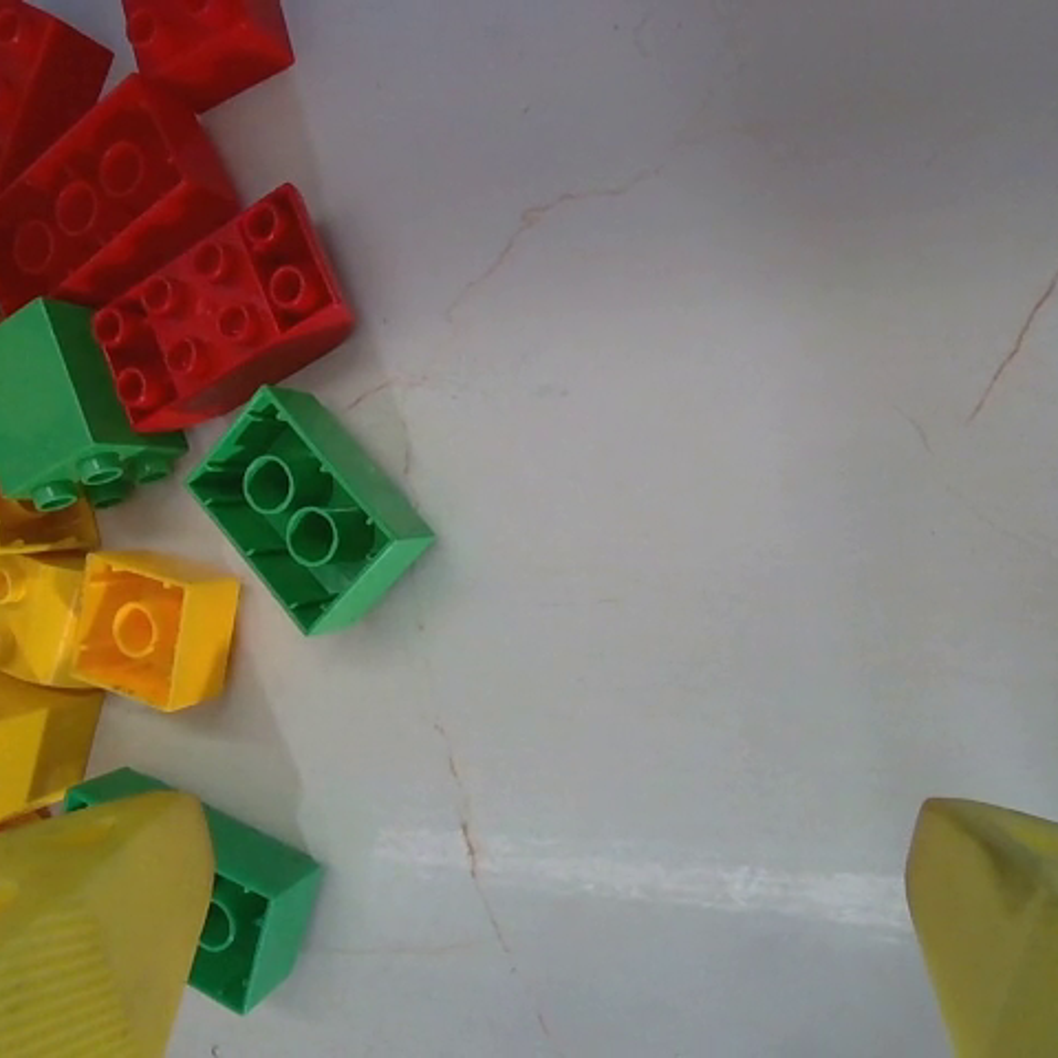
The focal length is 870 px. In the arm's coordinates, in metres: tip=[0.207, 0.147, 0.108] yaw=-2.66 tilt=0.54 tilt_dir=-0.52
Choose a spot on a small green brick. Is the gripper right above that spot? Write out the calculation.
Small green brick: at (60, 441)
Going straight down, the gripper lands at: (697, 680)
Gap right in the picture ≈ -0.141 m
Gap up in the picture ≈ 0.051 m
Picture right, in the arm's axes = (cos(yaw), sin(yaw)) = (cos(-2.66), sin(-2.66)) = (-0.886, -0.463)
Picture up, in the arm's axes = (-sin(yaw), cos(yaw)) = (0.463, -0.886)
Move = gap right × picture right + gap up × picture up = -0.141 × (-0.886, -0.463) + 0.051 × (0.463, -0.886) = (0.149, 0.020) m
New position = tip + move = (0.207, 0.147) + (0.149, 0.020) = (0.356, 0.167) m
Length of the move = √(0.149² + 0.020²) = 0.150 m
Lined up (within 0.02 m)? 0.150 ≥ 0.02, so no
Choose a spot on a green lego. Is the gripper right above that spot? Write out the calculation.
Green lego: at (320, 523)
Going straight down, the gripper lands at: (697, 680)
Gap right in the picture ≈ -0.082 m
Gap up in the picture ≈ 0.033 m
Picture right, in the arm's axes = (cos(yaw), sin(yaw)) = (cos(-2.66), sin(-2.66)) = (-0.886, -0.463)
Picture up, in the arm's axes = (-sin(yaw), cos(yaw)) = (0.463, -0.886)
Move = gap right × picture right + gap up × picture up = -0.082 × (-0.886, -0.463) + 0.033 × (0.463, -0.886) = (0.088, 0.009) m
New position = tip + move = (0.207, 0.147) + (0.088, 0.009) = (0.295, 0.156) m
Length of the move = √(0.088² + 0.009²) = 0.088 m
Lined up (within 0.02 m)? 0.088 ≥ 0.02, so no
